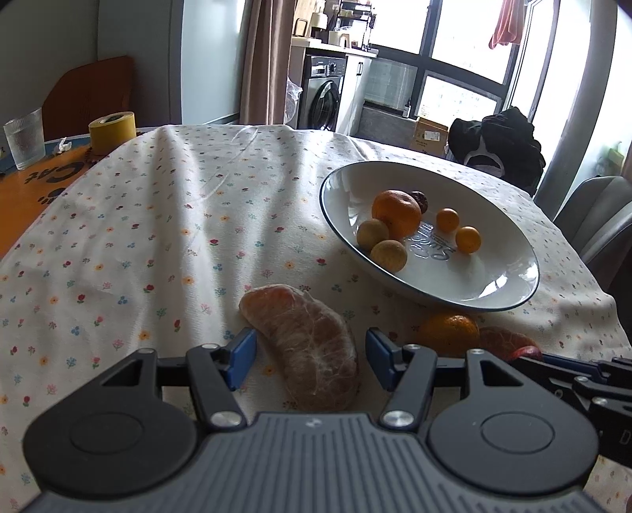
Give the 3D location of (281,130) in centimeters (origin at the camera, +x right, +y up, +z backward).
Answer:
(-5.1, 22.2, -45.3)

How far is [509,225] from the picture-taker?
0.841ft

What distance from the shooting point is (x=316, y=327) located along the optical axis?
161mm

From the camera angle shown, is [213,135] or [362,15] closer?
[213,135]

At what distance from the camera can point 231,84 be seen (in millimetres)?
951

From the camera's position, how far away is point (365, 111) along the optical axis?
254.3 cm

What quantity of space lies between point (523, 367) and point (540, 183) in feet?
4.43

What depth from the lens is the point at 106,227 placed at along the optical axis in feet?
0.73

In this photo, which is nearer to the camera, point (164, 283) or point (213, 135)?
point (164, 283)

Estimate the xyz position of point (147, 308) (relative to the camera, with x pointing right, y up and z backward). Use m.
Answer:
(-0.110, -0.030, -0.173)

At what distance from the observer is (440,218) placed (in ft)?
0.89

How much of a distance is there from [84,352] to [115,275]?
0.07 metres

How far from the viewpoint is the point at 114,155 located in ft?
1.02

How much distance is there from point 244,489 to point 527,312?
274mm

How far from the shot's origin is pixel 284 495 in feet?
0.12

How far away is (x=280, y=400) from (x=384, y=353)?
67mm

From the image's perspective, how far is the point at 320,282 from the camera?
213 millimetres

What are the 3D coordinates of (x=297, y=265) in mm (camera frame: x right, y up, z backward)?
(-11, -2, -222)

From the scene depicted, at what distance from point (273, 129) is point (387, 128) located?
8.029 feet

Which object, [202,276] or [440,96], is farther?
[440,96]

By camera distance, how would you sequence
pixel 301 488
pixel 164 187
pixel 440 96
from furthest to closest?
pixel 440 96 > pixel 164 187 > pixel 301 488

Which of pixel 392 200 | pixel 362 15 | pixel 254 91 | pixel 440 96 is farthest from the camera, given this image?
pixel 440 96

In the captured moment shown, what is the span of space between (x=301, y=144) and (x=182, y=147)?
0.17 metres
